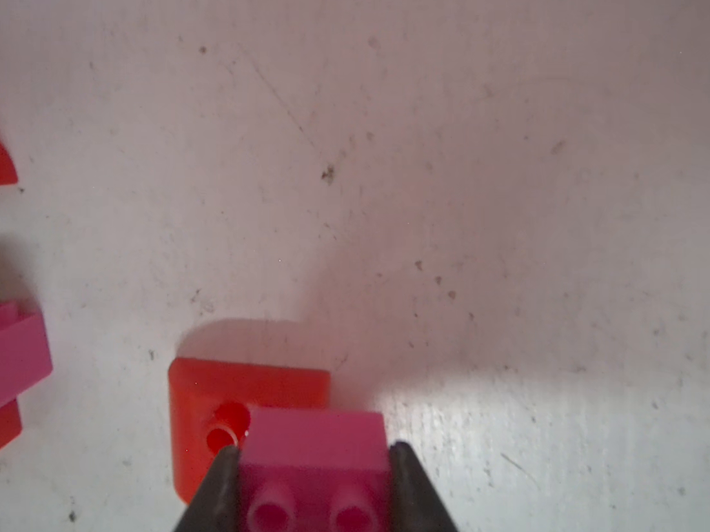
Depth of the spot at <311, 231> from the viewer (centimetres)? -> 12 centimetres
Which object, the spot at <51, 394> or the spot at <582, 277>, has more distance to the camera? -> the spot at <51, 394>
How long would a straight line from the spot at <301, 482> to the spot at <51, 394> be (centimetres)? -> 11 centimetres
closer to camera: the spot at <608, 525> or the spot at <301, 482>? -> the spot at <301, 482>
